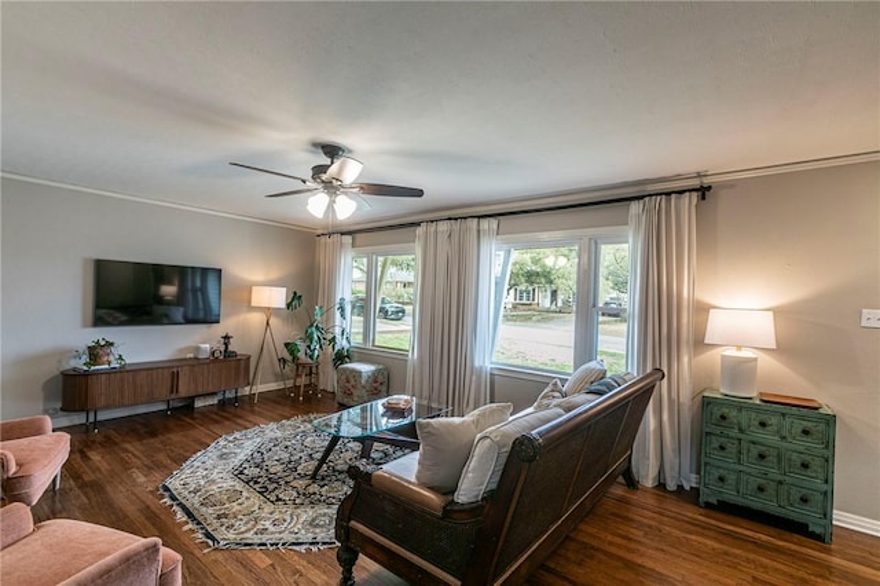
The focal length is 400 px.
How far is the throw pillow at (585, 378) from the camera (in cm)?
290.6
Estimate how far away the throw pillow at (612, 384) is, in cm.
262.9
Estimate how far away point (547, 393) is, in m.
2.71
